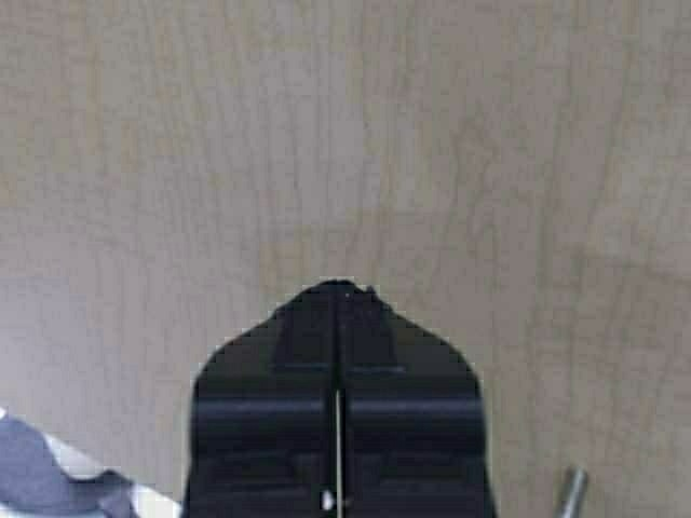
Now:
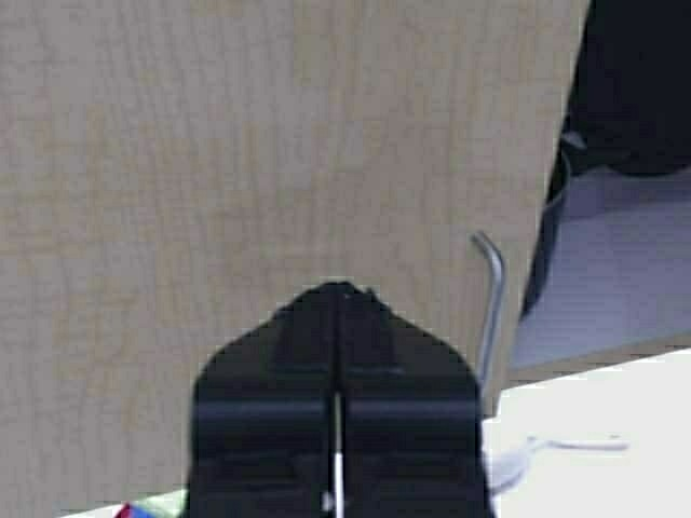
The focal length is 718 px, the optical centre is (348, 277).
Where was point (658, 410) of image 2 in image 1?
out of view
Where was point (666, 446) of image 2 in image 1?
out of view
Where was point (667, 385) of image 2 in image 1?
out of view
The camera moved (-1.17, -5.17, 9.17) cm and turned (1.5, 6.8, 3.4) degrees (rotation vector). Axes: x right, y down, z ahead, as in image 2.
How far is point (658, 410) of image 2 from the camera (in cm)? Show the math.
In image 1: out of view, so can't triangulate
Estimated depth ≈ 80.9 cm
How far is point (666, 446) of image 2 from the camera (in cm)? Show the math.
In image 1: out of view, so can't triangulate
Estimated depth ≈ 78.0 cm
